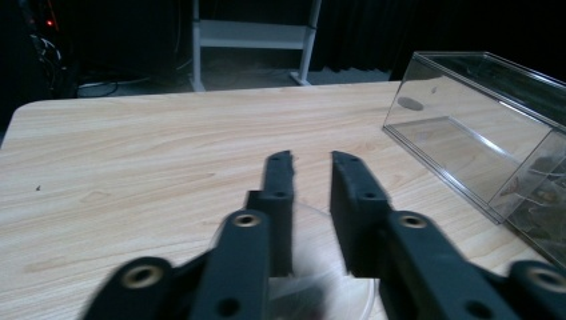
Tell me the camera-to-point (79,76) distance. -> 156.4 centimeters.
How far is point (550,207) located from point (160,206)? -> 34.8 centimeters.
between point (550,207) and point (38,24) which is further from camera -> Point (38,24).
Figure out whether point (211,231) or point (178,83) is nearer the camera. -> Point (211,231).
